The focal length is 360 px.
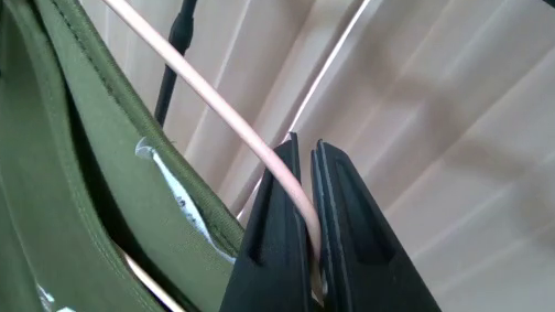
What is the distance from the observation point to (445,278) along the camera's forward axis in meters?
0.64

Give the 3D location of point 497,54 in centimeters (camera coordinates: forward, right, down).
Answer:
(45.1, 27.8, -12.8)

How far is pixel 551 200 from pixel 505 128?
4.76 inches

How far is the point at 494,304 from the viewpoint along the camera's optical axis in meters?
0.61

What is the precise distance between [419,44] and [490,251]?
1.157 feet

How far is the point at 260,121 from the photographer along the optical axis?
72.7cm

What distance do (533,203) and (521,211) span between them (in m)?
0.02

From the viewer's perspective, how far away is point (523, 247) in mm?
537

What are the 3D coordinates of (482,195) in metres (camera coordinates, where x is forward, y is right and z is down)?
(0.540, 0.314, 0.061)

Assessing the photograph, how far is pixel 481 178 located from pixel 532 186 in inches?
2.52

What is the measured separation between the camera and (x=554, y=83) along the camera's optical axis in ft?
1.42

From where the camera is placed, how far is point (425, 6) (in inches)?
18.49

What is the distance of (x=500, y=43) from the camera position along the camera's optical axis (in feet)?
1.46

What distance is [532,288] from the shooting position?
1.820ft

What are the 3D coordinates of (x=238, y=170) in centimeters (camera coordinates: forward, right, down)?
(86.4, -9.3, 3.5)

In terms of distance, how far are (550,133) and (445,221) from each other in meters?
0.20

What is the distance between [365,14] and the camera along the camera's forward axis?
0.52 metres

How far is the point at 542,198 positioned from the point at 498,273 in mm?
161
